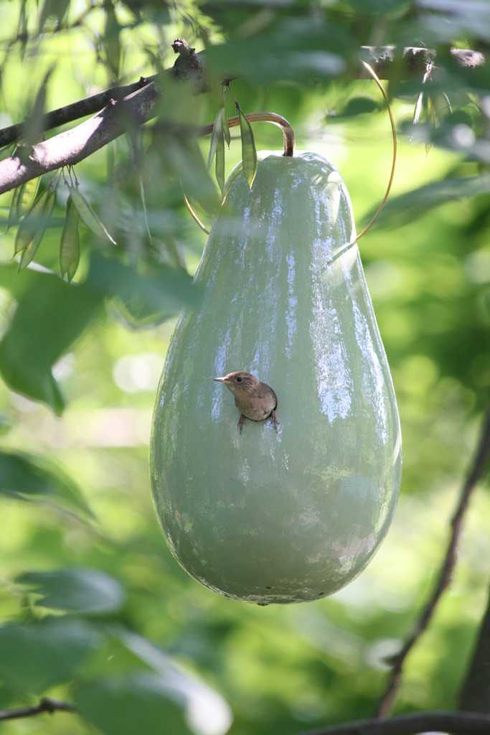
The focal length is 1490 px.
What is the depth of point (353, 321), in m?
1.080
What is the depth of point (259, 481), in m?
1.030
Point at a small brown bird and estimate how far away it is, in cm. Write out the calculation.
Position in the image: (251, 398)
Edges: (228, 372), (276, 431)
Apparent span = sqrt((276 - 228)^2 + (431 - 372)^2) = 76 px
Physical span: about 5.1 cm
Distance = focal length * physical span / apparent span = 1490 * 5.1 / 76 = 100.0 cm
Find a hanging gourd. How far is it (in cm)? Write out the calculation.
Position in the image: (316, 380)
Edges: (268, 601), (290, 156)
Apparent span = sqrt((290 - 268)^2 + (601 - 156)^2) = 446 px
Physical span: about 31.6 cm
Distance = focal length * physical span / apparent span = 1490 * 31.6 / 446 = 105.6 cm
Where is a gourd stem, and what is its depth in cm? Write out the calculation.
Position in the image: (264, 119)
Edges: (204, 125), (294, 132)
Apparent span = sqrt((294 - 204)^2 + (132 - 125)^2) = 90 px
Physical span: about 6.6 cm
Distance = focal length * physical span / apparent span = 1490 * 6.6 / 90 = 109.3 cm
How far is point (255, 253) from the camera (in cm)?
106.9
